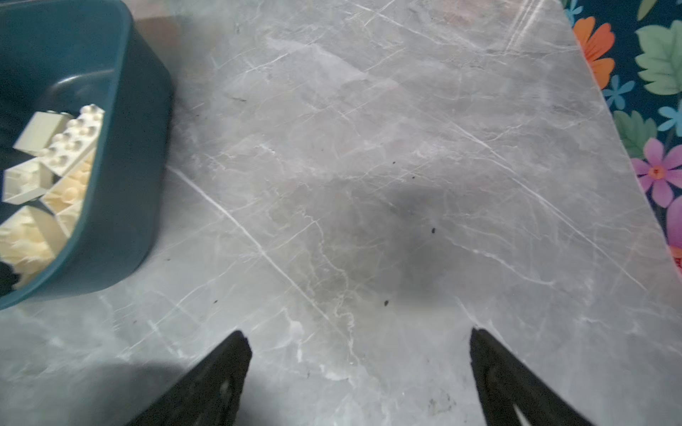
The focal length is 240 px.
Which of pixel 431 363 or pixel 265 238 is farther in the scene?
pixel 265 238

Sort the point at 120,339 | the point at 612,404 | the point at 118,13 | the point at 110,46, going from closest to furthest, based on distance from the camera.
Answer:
the point at 612,404 < the point at 120,339 < the point at 118,13 < the point at 110,46

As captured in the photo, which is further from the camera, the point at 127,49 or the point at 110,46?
the point at 110,46

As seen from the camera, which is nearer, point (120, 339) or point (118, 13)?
point (120, 339)

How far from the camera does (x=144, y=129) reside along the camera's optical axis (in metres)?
0.197

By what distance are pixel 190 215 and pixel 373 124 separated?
0.599 ft

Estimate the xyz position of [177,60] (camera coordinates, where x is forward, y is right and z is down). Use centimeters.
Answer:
(26.7, -20.1, -15.3)

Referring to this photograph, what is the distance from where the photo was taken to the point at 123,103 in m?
0.177

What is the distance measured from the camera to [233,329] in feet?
0.591

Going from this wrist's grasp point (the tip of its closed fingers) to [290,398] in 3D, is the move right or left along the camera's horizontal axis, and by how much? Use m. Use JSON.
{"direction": "left", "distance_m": 0.045}

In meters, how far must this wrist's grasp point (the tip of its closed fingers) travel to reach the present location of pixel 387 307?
0.093

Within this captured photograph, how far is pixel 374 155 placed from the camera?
22.0 centimetres

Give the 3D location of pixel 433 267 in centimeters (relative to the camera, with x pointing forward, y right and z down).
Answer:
(18.9, 6.1, 4.6)

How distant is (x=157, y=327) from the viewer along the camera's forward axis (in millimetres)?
183

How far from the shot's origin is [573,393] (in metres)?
0.160

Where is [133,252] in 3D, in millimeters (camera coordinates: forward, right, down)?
(182, -170, 34)

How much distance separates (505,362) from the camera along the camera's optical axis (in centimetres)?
7.4

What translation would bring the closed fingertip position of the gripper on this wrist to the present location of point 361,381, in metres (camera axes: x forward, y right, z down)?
(0.073, 0.005, 0.065)

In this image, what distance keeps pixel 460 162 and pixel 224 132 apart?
0.226m

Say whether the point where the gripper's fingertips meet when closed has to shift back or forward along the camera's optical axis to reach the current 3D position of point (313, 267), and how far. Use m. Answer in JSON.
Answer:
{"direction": "forward", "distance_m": 0.097}

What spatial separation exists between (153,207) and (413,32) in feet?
0.995

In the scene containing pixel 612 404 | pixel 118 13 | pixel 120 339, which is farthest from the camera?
pixel 118 13

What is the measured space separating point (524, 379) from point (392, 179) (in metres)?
0.160

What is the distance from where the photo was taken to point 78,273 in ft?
0.491

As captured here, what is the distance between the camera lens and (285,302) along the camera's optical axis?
0.606 feet

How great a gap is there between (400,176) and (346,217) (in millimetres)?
59

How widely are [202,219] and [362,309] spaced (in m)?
0.154
